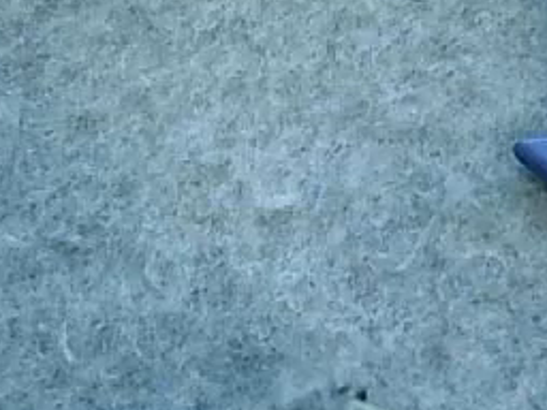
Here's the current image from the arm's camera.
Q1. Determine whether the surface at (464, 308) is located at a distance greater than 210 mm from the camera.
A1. No

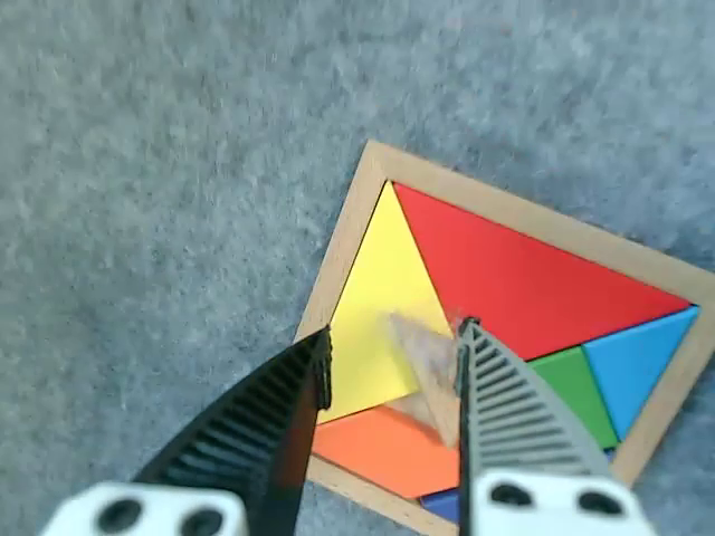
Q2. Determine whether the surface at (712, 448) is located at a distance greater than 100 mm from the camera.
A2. Yes

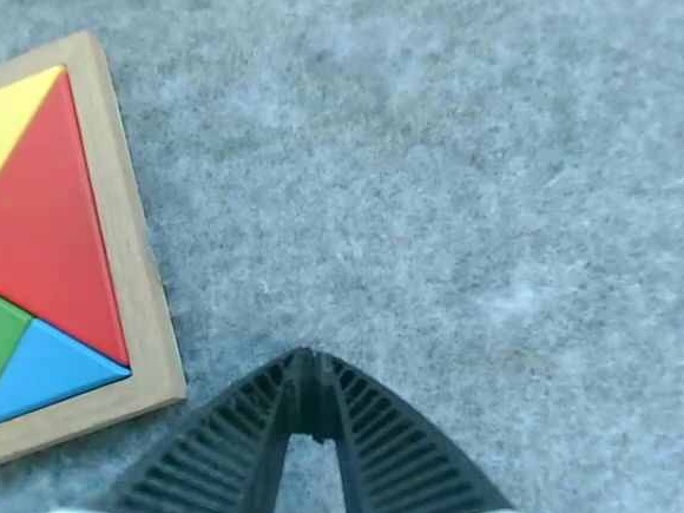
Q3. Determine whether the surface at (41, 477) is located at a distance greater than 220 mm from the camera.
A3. No

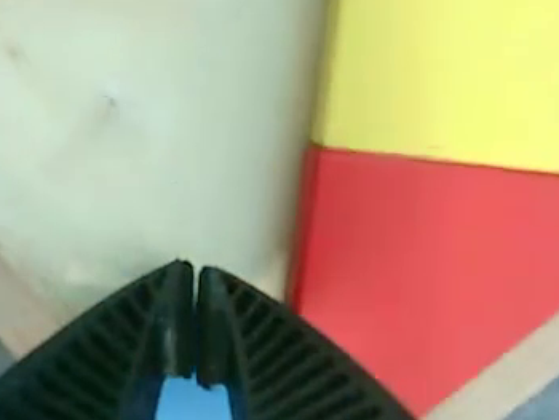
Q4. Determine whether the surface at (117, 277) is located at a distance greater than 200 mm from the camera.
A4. No

